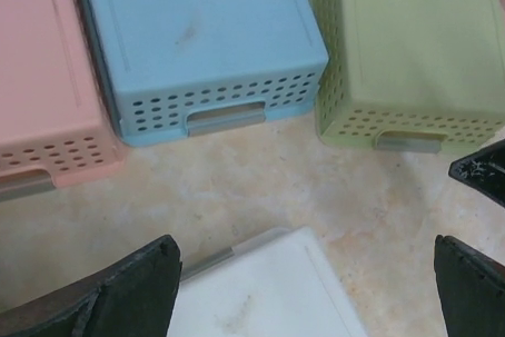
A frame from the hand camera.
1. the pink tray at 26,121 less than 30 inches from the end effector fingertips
Yes
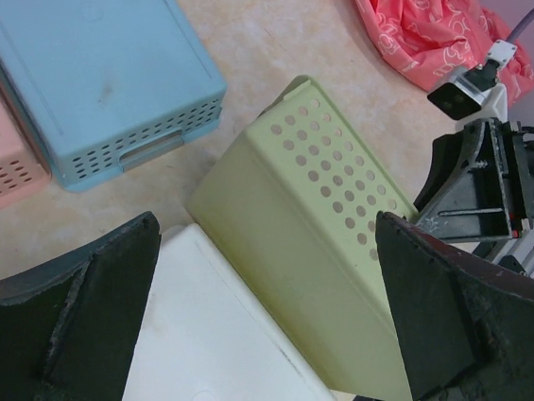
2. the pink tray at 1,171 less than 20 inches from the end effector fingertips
Yes
